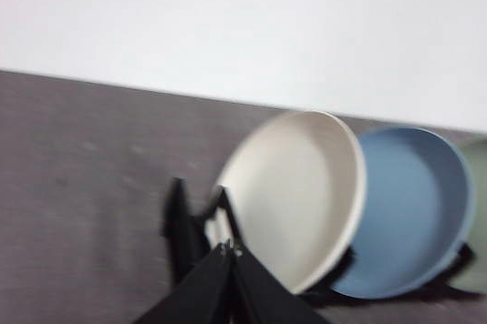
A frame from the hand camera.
Query: Determine whether the plate located at x=417, y=219 is positioned to the right of the gripper in the frame. Answer in JSON.
Result: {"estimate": true}
Query: Along the gripper's pointing direction, how far is the fingertip plane from the plate located at x=417, y=219, in meters? No need to be exact. Answer in JSON.
Result: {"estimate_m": 0.28}
